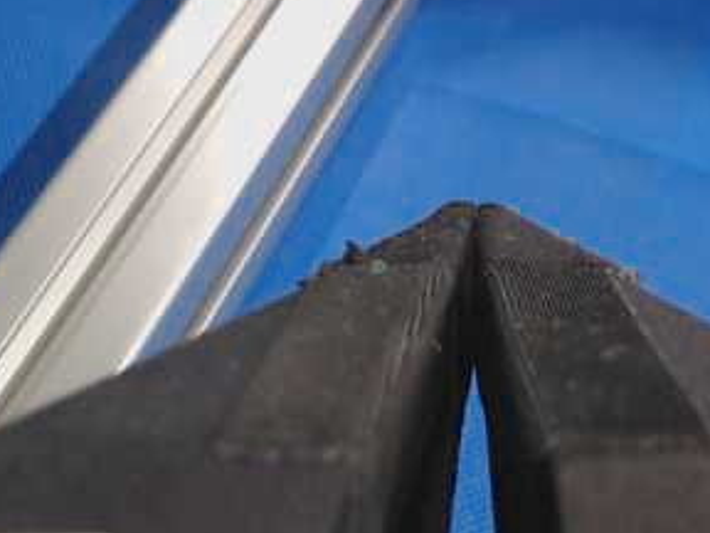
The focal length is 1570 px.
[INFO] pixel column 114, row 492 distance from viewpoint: 75 mm
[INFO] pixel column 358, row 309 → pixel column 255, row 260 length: 156 mm
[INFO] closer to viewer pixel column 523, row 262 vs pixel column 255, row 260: pixel column 523, row 262
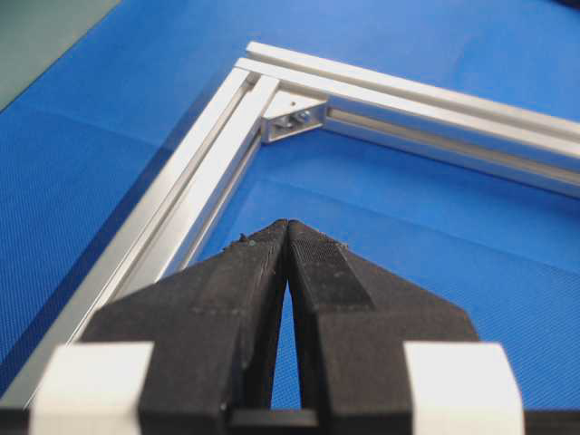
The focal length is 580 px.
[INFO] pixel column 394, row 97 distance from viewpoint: 322 mm
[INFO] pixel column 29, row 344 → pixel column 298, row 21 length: 292 mm
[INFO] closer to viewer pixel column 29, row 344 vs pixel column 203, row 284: pixel column 203, row 284
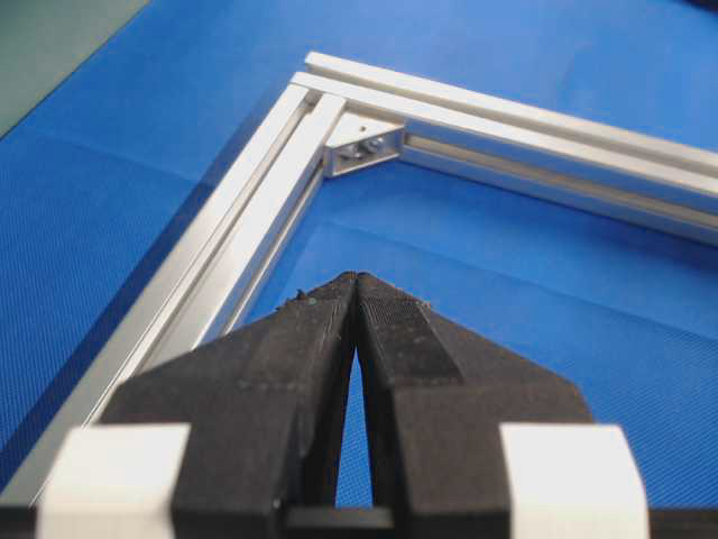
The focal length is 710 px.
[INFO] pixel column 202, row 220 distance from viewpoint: 266 mm
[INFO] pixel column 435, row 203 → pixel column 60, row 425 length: 186 mm
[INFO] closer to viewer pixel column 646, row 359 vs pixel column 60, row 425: pixel column 60, row 425
